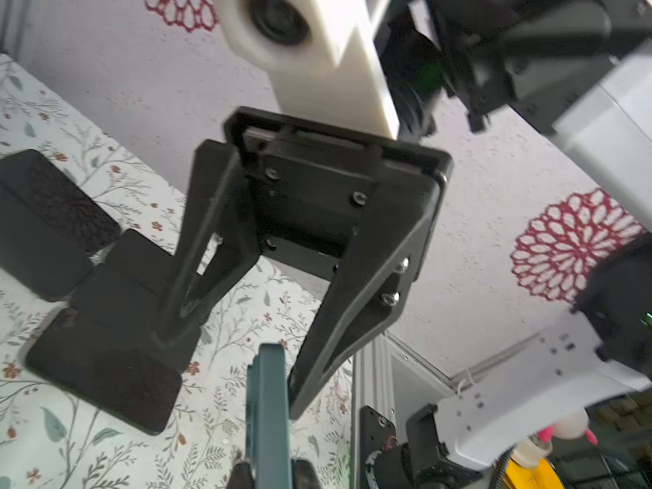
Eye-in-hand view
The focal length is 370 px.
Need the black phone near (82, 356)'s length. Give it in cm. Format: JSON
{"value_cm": 14.7}
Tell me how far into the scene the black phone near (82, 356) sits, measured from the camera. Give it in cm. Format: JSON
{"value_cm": 37.6}
